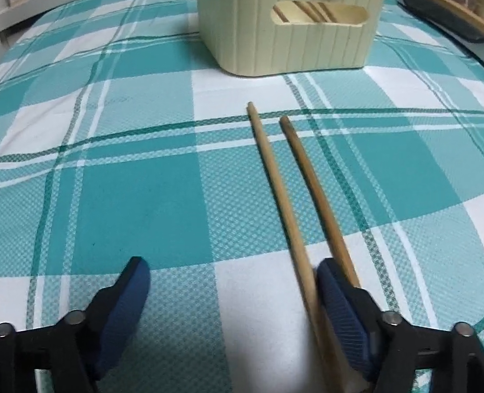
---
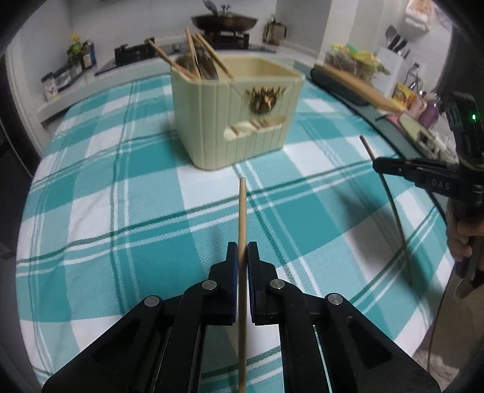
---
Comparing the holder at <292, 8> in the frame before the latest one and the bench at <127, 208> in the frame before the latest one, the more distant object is the holder.
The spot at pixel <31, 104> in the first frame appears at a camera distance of 7.7 in.
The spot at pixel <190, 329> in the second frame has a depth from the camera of 1.8 in.
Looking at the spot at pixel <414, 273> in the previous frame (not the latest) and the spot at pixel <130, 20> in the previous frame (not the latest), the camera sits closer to the spot at pixel <414, 273> in the previous frame (not the latest).
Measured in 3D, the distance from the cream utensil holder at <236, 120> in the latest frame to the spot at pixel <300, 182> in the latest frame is 4.9 in.
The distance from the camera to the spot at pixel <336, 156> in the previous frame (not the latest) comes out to 6.5 in.
